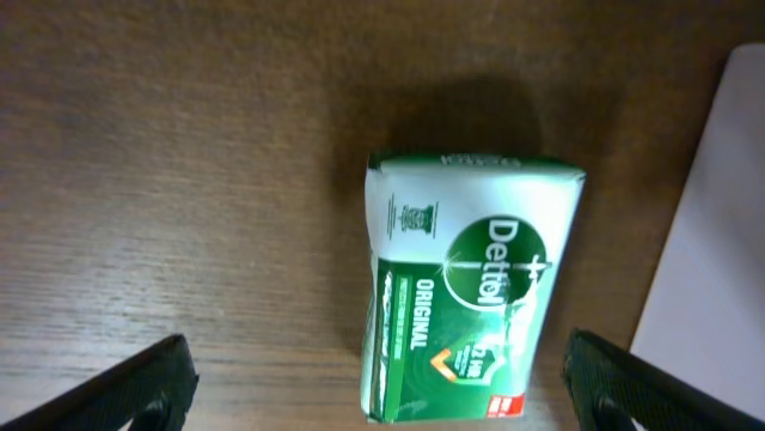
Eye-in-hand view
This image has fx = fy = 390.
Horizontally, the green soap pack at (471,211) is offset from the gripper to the right.
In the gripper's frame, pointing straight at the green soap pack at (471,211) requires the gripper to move up.
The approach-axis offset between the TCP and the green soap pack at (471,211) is 0.017 metres.
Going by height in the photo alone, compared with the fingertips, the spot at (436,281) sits higher.
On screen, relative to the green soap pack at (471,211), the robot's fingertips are lower.
